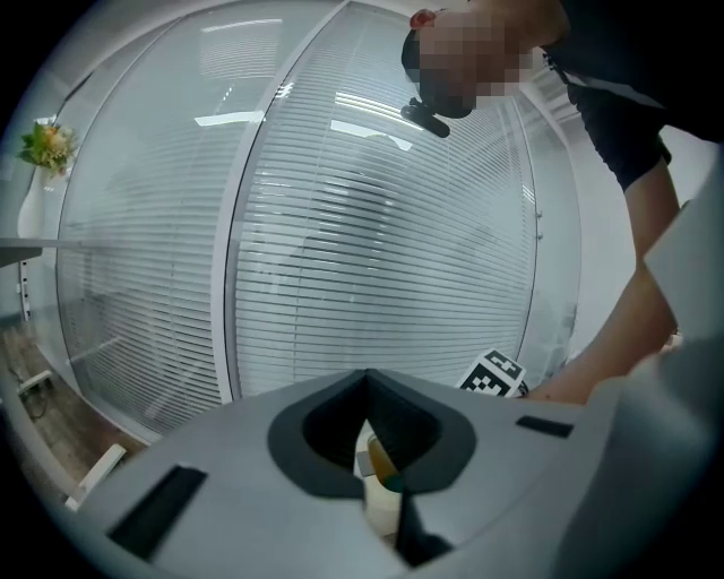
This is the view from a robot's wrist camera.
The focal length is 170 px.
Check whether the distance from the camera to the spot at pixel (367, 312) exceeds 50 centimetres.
no
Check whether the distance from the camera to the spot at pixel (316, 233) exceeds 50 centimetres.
no
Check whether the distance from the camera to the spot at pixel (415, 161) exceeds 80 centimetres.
no
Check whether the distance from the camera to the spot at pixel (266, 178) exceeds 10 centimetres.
yes
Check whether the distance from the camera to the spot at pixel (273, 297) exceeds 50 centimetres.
no
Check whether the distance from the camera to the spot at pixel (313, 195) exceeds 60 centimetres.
no
